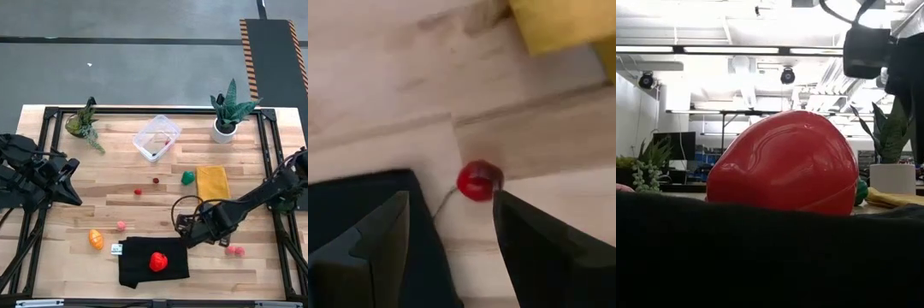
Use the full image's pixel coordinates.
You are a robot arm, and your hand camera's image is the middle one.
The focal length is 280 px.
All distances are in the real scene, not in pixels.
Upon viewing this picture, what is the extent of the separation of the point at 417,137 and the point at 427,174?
0.074ft

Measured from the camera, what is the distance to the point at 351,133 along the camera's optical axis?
0.492 feet

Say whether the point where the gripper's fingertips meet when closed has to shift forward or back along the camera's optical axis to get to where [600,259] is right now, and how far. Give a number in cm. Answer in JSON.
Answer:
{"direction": "back", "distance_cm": 4.9}

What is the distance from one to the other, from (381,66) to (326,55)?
2.9 cm

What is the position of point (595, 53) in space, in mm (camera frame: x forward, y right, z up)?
(125, 56, 43)

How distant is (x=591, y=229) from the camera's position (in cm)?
16.2

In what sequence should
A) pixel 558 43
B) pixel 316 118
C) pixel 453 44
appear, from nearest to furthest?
pixel 558 43 → pixel 453 44 → pixel 316 118

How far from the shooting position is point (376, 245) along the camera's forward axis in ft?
0.20

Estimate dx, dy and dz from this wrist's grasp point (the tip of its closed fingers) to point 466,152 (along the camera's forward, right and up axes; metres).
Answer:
(0.040, 0.005, 0.020)

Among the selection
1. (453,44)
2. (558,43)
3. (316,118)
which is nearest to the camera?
(558,43)

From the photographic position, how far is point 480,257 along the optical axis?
0.585 ft

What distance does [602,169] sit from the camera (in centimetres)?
14.7

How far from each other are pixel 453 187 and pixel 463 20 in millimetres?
86

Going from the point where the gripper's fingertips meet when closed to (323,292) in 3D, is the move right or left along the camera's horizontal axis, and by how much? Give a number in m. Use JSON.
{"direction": "left", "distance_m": 0.016}

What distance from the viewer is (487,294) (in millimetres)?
192

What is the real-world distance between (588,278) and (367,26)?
5.07 inches

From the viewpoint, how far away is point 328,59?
0.438 ft

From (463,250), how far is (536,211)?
0.10 m

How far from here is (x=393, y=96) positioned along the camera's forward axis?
14.0 centimetres

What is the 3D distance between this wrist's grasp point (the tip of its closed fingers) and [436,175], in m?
0.05

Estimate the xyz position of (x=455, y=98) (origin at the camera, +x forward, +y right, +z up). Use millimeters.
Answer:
(138, -4, 27)

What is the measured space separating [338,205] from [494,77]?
0.12m

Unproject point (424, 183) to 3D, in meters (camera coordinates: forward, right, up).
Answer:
(0.159, -0.022, -0.017)

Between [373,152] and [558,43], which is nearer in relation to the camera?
[558,43]

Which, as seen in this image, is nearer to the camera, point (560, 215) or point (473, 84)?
point (473, 84)

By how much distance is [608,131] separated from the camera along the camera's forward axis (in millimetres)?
139

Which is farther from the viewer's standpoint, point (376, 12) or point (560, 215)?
point (560, 215)
